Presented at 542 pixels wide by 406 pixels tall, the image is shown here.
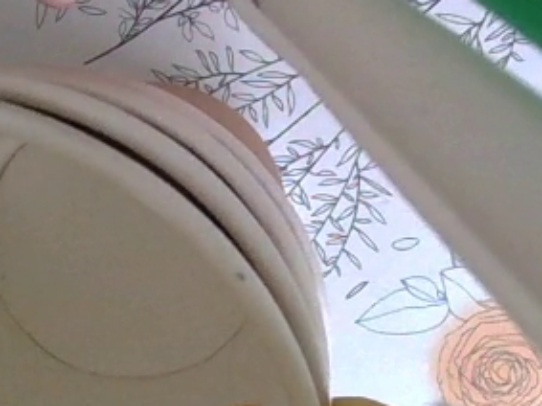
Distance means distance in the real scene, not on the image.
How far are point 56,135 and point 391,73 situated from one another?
4.0 cm

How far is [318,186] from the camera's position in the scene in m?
0.20

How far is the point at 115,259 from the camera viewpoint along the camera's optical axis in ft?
0.55

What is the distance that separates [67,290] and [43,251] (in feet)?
0.03

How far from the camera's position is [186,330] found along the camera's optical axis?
17.0cm

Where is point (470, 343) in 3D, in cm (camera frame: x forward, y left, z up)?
(21.4, -5.7, -4.0)

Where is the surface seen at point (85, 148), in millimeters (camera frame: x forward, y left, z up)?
(74, 18, 5)

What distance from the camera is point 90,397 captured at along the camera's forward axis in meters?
0.16

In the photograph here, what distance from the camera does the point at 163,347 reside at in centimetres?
16.9

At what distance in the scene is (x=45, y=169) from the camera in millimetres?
165

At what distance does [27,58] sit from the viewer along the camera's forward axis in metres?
0.20

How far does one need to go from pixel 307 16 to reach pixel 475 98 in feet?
0.06

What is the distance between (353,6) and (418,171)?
14 mm

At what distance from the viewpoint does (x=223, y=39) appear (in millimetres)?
197

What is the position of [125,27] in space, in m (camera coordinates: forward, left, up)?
(0.198, 0.039, 0.047)

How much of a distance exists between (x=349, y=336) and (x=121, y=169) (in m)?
0.15

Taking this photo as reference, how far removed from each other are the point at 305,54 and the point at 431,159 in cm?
1.6

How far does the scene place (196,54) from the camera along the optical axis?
0.20 m
